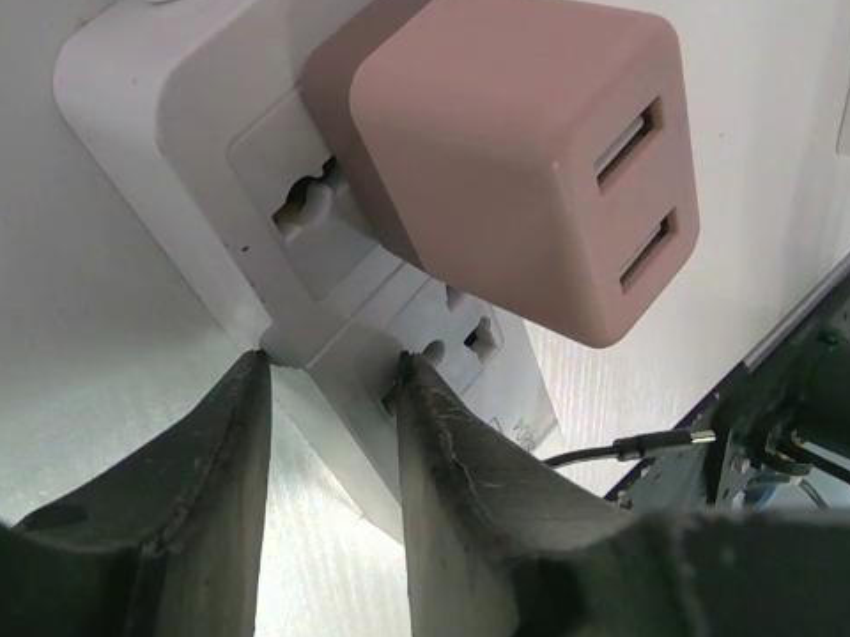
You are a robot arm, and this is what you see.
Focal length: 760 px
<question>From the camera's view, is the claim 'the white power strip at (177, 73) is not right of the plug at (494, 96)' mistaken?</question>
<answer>no</answer>
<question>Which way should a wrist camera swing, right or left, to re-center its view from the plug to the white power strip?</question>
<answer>left</answer>
